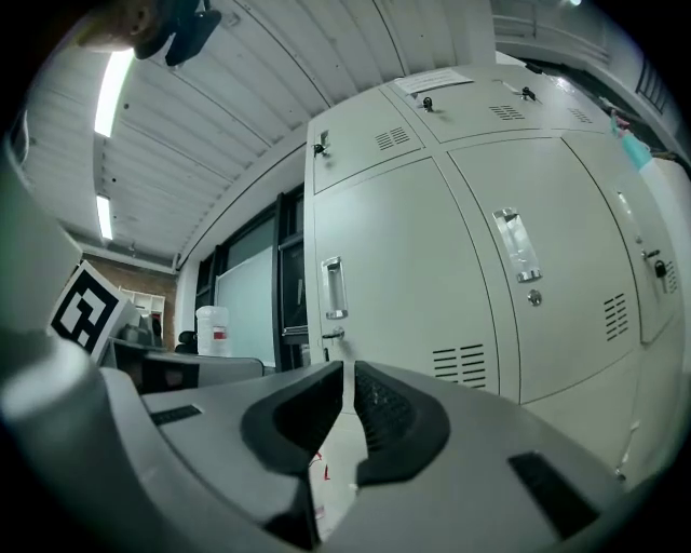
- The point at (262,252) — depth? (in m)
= 1.759
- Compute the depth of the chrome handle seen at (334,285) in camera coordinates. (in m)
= 0.277
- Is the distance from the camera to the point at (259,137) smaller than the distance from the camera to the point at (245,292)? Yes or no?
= yes
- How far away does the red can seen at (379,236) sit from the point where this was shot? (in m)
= red can not visible
